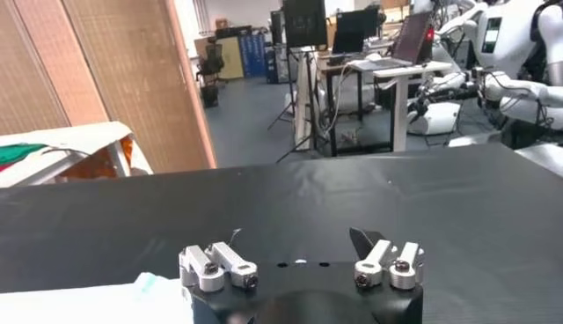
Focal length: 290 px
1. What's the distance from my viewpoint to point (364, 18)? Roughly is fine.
318 cm or so.
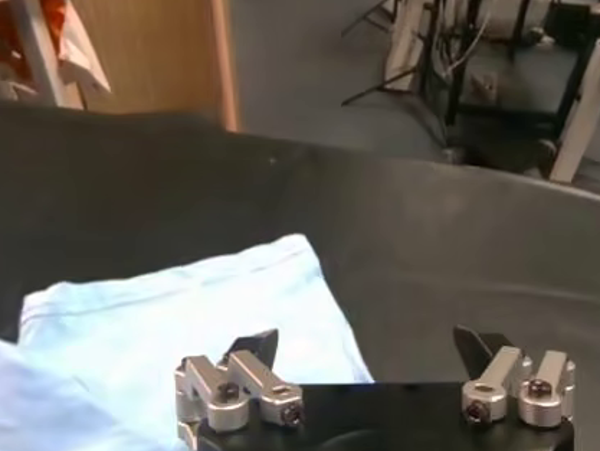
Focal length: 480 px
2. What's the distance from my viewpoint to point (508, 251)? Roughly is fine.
31 cm or so.
